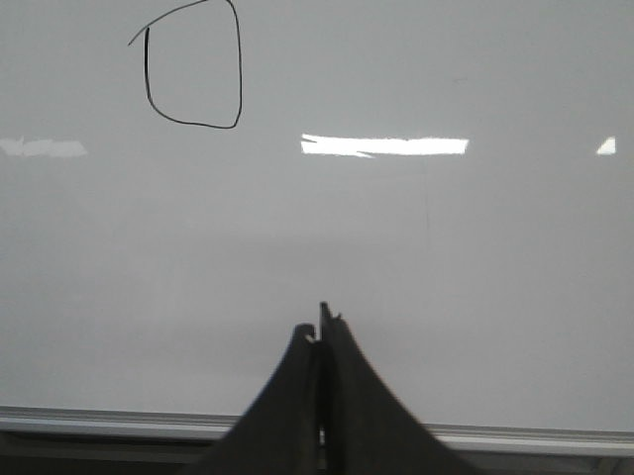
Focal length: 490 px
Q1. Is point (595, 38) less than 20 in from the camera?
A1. yes

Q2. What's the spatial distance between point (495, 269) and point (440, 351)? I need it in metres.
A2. about 0.071 m

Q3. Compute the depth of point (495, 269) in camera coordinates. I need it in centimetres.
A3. about 34.6 cm

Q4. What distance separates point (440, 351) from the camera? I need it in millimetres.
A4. about 354 mm

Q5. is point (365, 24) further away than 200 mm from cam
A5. yes

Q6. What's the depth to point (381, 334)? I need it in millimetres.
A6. about 354 mm

